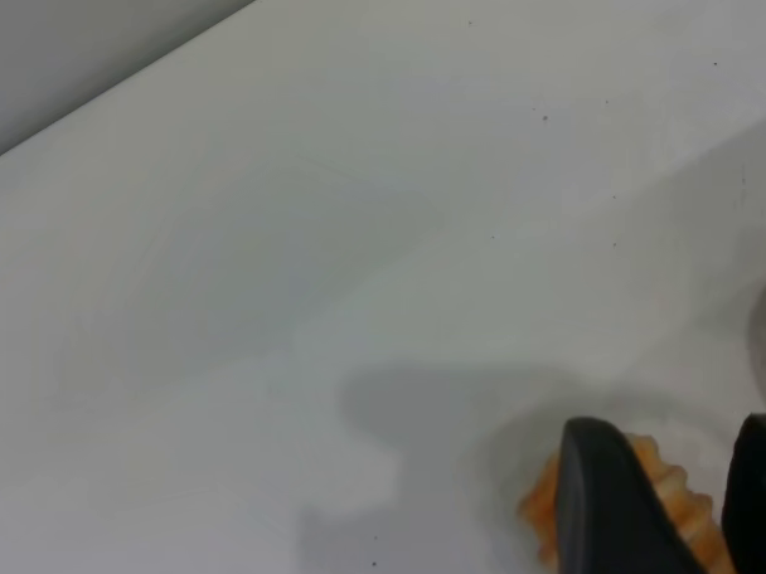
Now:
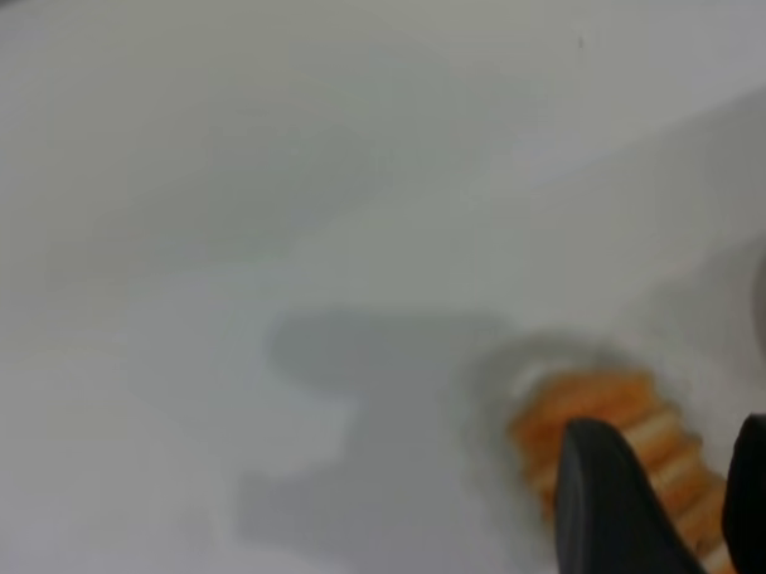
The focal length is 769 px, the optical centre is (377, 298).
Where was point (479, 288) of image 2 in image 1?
[479, 368]
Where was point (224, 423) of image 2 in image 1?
[250, 526]
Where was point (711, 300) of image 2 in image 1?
[707, 355]
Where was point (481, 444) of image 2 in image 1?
[499, 522]
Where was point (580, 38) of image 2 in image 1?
[546, 118]
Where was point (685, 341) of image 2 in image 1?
[687, 398]
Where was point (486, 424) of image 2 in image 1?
[502, 501]
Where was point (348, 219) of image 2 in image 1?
[347, 315]
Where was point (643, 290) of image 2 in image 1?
[638, 352]
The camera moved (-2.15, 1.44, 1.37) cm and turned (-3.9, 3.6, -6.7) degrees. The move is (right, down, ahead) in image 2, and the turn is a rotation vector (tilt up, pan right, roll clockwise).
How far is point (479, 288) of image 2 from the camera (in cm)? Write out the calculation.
Match in image 1: (479, 368)
Lens distortion: small
Corrected for the turn = (479, 368) rotated by (3.9, -3.6, 6.7) degrees = (424, 324)
Parallax in x = 424 − 479 = -55 px
Pixels from centre = 424 − 377 = 47 px
Depth = (focal length × move right − pixels from centre × move ahead) / parallax = (769 × (-2.15) − 47 × 1.37) / (-55) = (-1653.35 − 64.39) / (-55) = -1717.74 / (-55) = 31.2 cm
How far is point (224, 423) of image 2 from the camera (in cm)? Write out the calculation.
Match in image 1: (250, 526)
Lens distortion: small
Corrected for the turn = (250, 526) rotated by (3.9, -3.6, 6.7) degrees = (180, 454)
Parallax in x = 180 − 224 = -44 px
Pixels from centre = 180 − 377 = -197 px
Depth = (focal length × move right − pixels from centre × move ahead) / parallax = (769 × (-2.15) − (-197) × 1.37) / (-44) = (-1653.35 − (-269.89)) / (-44) = -1383.46 / (-44) = 31.4 cm
